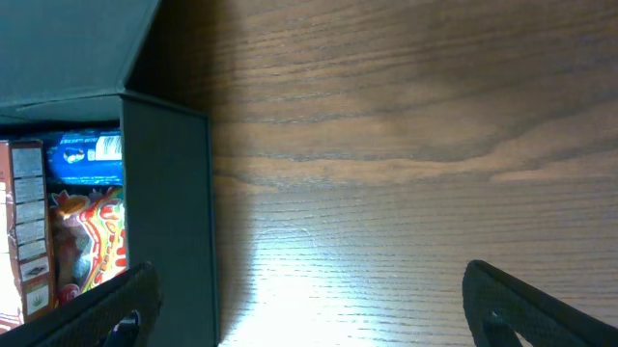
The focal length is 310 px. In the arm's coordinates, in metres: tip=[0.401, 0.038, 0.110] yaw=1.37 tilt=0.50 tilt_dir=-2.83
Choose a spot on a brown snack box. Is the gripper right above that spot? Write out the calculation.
Brown snack box: pixel (26, 256)
Where the gripper would land: (353, 224)
Gap right in the picture: about -0.216 m
Gap up in the picture: about -0.025 m
Picture right, in the arm's axes = (cos(yaw), sin(yaw)) = (cos(1.37), sin(1.37)) = (0.199, 0.980)
Picture up, in the arm's axes = (-sin(yaw), cos(yaw)) = (-0.980, 0.199)
Move = gap right * picture right + gap up * picture up = -0.216 * (0.199, 0.980) + (-0.025) * (-0.980, 0.199) = (-0.018, -0.217) m
New position = tip + move = (0.401, 0.038) + (-0.018, -0.217) = (0.383, -0.179) m
Length of the move = sqrt((-0.018)^2 + (-0.217)^2) = 0.218 m
Lined up (within 0.02 m)? 0.218 >= 0.02, so no
